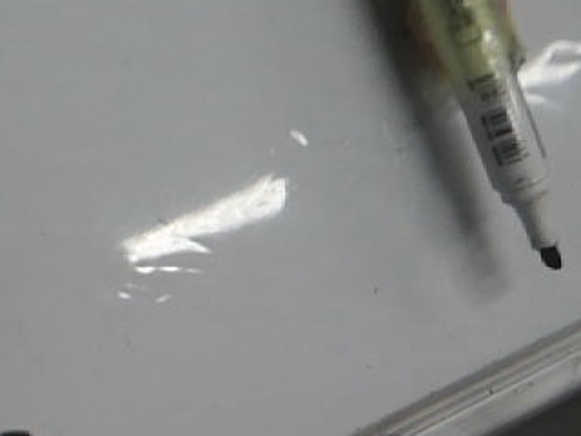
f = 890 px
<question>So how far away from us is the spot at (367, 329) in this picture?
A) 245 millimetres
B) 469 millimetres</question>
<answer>A</answer>
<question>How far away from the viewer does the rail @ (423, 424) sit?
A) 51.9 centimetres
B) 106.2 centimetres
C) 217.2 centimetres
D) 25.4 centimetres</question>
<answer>D</answer>
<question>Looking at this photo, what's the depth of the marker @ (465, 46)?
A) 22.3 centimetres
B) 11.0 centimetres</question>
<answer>A</answer>
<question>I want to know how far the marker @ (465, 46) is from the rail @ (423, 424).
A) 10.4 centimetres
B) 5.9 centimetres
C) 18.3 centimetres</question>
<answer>A</answer>
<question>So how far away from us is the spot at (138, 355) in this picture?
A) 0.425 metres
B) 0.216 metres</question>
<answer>B</answer>
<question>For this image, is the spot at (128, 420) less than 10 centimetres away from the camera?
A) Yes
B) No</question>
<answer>B</answer>
